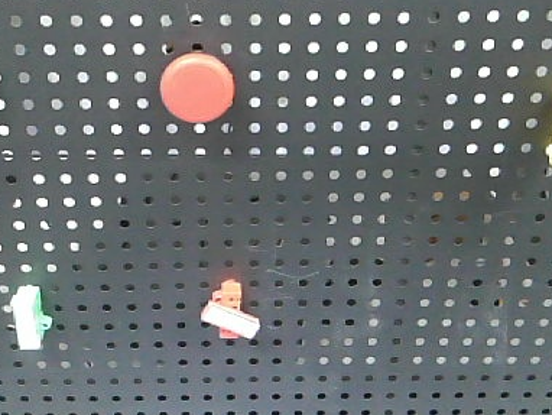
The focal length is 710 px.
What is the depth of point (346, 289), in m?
0.456
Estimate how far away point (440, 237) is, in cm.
44.0
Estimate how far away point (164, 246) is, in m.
0.439
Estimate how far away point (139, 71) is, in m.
0.388
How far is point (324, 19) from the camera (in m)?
0.378
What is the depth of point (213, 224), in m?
0.434
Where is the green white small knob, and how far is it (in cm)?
(32, 321), 44.2 cm
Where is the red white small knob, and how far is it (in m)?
(224, 311), 0.446 m
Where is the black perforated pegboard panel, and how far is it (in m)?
(114, 152), 0.410 m
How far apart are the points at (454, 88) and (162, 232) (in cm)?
19.1
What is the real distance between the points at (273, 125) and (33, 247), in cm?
16.6
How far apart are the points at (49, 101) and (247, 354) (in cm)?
21.5
